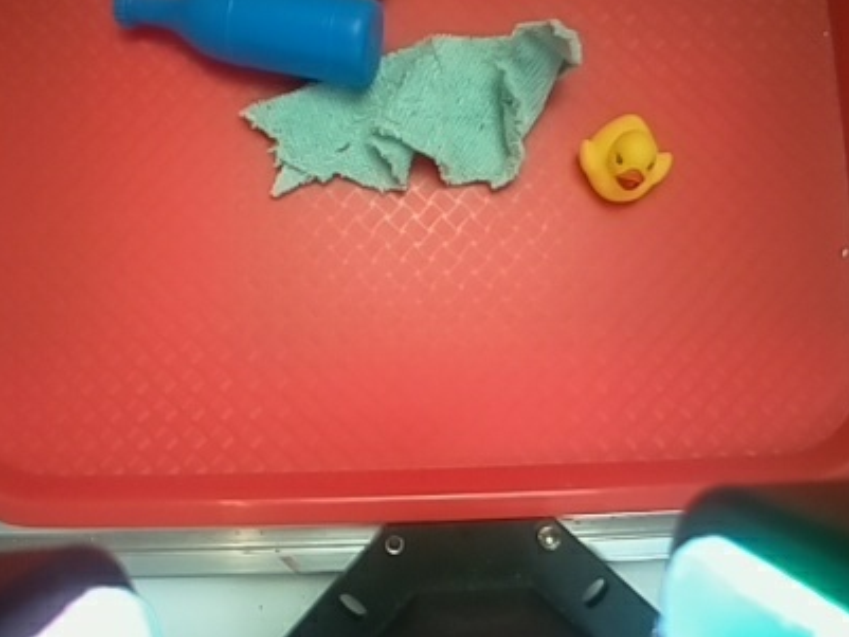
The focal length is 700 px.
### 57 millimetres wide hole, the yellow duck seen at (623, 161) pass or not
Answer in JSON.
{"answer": true}

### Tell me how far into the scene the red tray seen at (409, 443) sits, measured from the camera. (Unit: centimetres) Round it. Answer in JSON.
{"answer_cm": 28}

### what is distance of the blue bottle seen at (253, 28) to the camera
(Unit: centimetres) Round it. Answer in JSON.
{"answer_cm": 26}

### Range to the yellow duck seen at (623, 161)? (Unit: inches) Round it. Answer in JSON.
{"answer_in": 11}

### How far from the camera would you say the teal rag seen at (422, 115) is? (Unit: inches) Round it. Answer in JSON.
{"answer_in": 11}

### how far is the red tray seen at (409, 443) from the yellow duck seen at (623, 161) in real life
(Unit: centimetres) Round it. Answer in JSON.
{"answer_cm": 14}

